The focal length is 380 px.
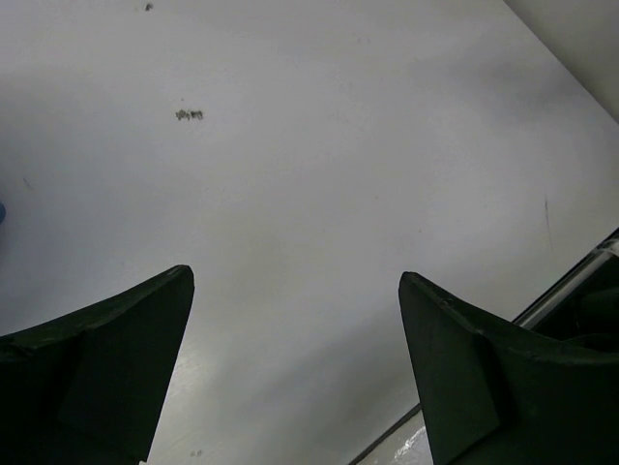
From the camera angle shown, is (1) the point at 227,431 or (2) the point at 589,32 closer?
(1) the point at 227,431

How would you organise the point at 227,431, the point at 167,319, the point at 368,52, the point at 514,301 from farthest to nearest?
the point at 368,52 → the point at 514,301 → the point at 227,431 → the point at 167,319

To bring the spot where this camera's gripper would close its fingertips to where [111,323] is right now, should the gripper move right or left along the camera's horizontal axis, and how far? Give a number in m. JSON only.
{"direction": "left", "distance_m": 0.041}

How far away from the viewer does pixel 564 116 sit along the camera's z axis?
551mm

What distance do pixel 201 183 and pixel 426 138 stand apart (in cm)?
28.2

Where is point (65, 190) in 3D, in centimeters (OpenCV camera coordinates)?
(-23.6, -4.4, 36.4)

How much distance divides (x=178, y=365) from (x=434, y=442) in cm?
27.4

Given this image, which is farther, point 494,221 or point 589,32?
point 589,32

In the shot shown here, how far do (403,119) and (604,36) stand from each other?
0.338 m

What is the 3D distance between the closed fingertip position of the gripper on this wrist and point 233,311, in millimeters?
224

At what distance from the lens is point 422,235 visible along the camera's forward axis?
16.85 inches

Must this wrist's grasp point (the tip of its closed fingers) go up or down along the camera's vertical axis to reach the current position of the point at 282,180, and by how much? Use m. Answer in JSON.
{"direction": "up", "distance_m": 0.077}

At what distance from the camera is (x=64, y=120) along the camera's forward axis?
0.389m

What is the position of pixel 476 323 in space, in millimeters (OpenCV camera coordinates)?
(40, 21, 91)

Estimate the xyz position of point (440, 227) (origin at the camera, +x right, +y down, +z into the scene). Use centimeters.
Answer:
(15.1, -1.0, 43.7)

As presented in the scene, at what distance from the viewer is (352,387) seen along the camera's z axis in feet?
1.161

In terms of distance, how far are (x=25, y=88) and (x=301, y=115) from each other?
0.964 feet

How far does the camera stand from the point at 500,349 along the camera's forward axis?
7.3cm

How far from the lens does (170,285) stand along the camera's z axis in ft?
0.420

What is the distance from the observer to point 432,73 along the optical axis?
52.6 centimetres

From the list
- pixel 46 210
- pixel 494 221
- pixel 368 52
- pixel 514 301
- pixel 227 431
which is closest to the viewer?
pixel 227 431

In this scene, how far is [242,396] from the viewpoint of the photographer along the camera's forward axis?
33.2 centimetres

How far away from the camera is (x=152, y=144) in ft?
1.313

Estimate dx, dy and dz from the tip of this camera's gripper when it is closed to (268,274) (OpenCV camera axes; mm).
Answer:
(-34, 21, 227)

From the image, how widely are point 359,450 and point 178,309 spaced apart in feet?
0.899

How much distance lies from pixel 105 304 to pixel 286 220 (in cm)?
30.3

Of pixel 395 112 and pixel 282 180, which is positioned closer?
pixel 282 180
